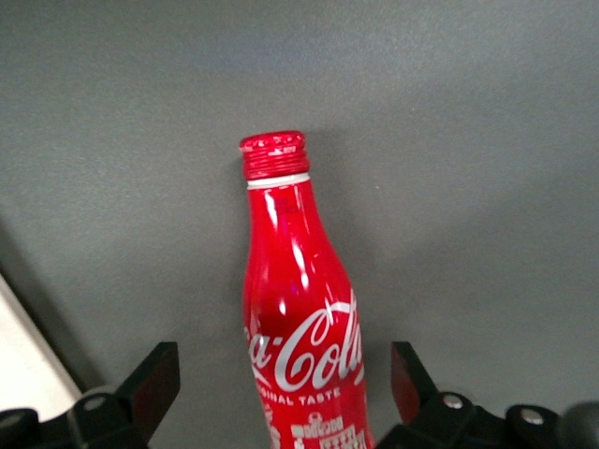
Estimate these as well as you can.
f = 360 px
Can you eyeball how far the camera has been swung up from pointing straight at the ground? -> 10°
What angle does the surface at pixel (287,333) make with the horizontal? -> 10°
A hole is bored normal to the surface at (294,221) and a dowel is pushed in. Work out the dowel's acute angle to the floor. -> 74°
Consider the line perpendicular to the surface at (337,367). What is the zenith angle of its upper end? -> 29°
